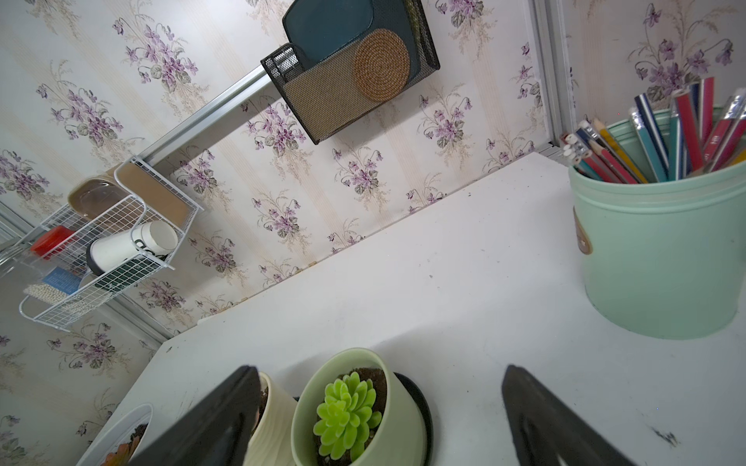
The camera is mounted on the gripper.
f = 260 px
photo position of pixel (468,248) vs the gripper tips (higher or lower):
Higher.
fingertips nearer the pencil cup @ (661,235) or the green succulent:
The green succulent.
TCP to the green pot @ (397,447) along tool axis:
5.4cm.
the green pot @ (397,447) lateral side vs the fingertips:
Right.
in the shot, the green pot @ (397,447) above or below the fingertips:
Below.
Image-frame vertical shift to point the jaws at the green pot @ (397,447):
Down.
